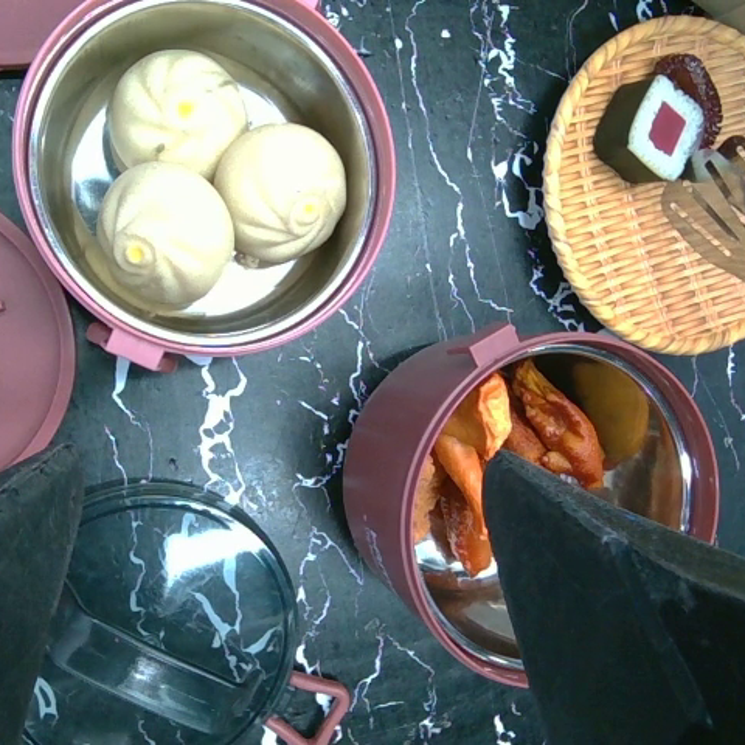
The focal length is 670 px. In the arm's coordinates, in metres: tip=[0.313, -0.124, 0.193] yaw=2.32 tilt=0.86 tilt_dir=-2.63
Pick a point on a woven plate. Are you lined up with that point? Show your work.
Woven plate: pixel (657, 294)
Spot straight below the gripper: (186, 398)
Gap right in the image ≈ 0.253 m
Gap up in the image ≈ 0.056 m
Image right, in the arm's axes = (cos(yaw), sin(yaw)) = (cos(2.32), sin(2.32)) = (-0.681, 0.732)
Image up, in the arm's axes = (-sin(yaw), cos(yaw)) = (-0.732, -0.681)
Move = gap right * image right + gap up * image up = 0.253 * (-0.681, 0.732) + 0.056 * (-0.732, -0.681) = (-0.213, 0.147) m
Goal = tip + move = (0.313, -0.124) + (-0.213, 0.147) = (0.100, 0.023) m
Distance to move = sqrt((-0.213)^2 + 0.147^2) = 0.259 m
Lined up (within 0.02 m)? 0.259 >= 0.02, so no
